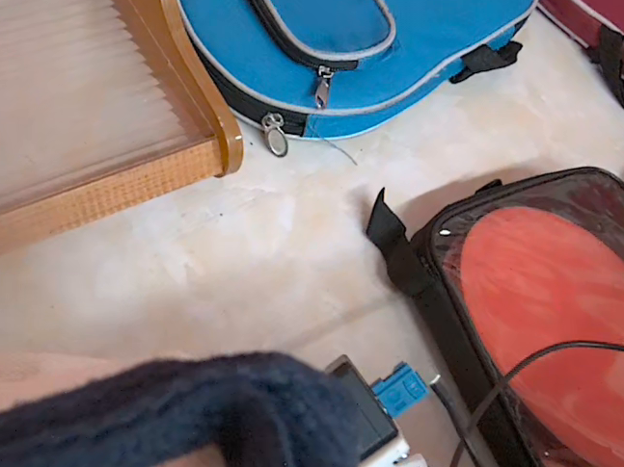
Where in the image can you see any paddle sleeves?
Answer: (x=577, y=320)
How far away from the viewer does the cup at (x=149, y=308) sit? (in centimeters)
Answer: cup not visible
Pixel (x=510, y=134) is how far from the camera? (in centimeters)
Answer: 51.6
